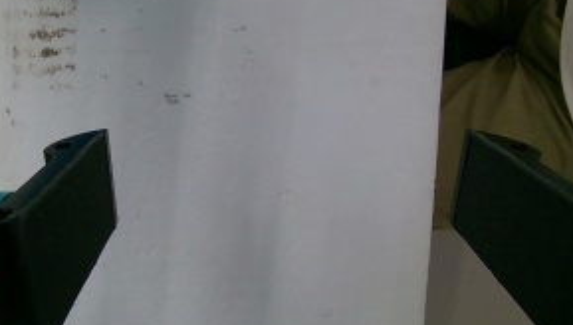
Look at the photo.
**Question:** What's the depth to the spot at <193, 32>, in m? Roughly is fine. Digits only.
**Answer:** 0.26

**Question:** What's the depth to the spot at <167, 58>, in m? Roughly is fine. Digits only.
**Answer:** 0.26

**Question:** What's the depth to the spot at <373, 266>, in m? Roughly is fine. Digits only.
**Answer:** 0.28

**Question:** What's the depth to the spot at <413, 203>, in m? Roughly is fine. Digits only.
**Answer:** 0.28

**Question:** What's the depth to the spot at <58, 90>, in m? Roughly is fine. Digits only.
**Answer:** 0.25

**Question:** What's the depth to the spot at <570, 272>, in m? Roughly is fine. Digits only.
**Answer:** 0.08

